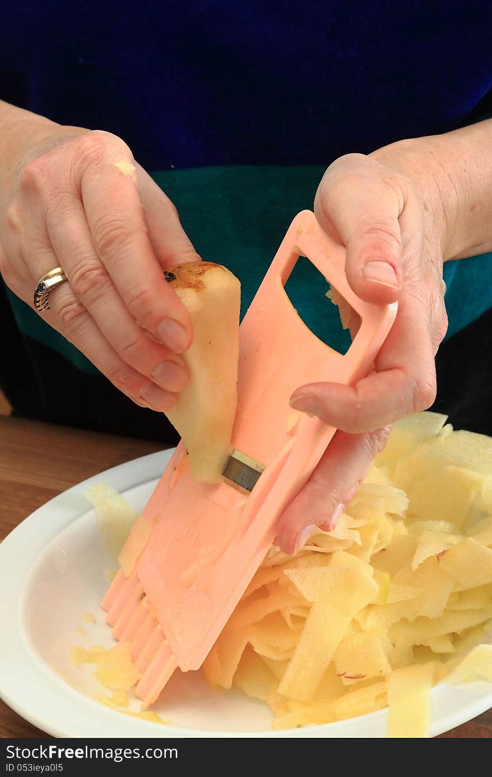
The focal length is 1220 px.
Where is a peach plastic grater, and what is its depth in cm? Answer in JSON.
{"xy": [233, 517], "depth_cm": 55.2}
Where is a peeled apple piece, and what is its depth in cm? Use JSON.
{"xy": [208, 366], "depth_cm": 54.5}
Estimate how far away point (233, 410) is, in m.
0.56
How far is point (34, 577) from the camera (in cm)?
62.6
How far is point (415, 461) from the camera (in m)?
0.68
